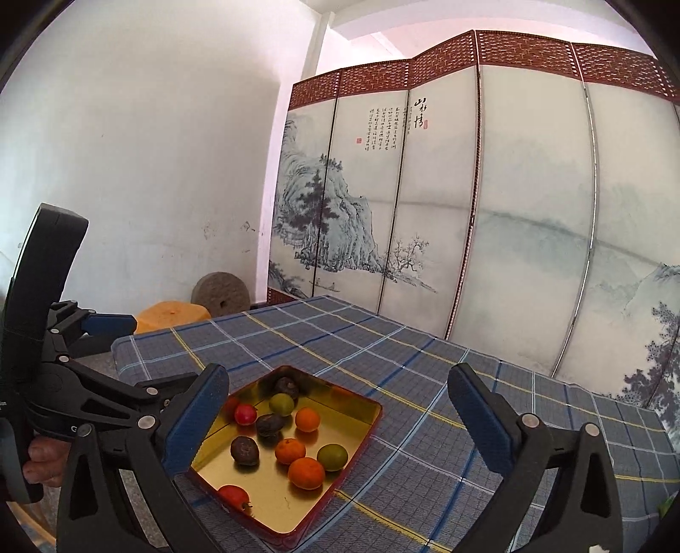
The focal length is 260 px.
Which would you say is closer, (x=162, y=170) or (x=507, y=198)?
(x=507, y=198)

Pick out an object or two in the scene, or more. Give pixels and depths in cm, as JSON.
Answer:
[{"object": "round stone wheel", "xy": [221, 298], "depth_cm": 172.9}, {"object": "blue plaid table", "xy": [425, 362], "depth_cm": 56.9}, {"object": "orange stool", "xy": [172, 317], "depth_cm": 92.7}, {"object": "painted folding screen", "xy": [489, 213], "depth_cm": 83.9}]

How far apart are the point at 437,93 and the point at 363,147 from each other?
21.54 inches

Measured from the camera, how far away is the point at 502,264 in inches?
32.85

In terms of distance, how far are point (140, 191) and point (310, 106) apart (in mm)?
1272

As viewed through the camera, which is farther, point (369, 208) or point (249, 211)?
point (249, 211)

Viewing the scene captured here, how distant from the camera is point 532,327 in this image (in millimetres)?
778

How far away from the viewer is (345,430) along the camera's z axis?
342 millimetres

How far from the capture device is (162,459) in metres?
0.051

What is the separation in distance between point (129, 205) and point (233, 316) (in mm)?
1212

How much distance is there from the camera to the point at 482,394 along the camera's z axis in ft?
0.268

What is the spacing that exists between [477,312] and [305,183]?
4.319 ft

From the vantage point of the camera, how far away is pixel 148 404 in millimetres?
101

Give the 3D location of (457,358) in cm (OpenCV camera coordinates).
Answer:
(30.2, 17.6, 60.2)

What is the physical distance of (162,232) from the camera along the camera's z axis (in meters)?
1.359

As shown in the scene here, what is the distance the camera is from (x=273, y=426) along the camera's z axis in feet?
0.981

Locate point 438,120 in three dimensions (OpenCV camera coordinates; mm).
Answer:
(464, -785, 973)

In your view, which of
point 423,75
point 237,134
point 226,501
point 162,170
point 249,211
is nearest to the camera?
point 226,501
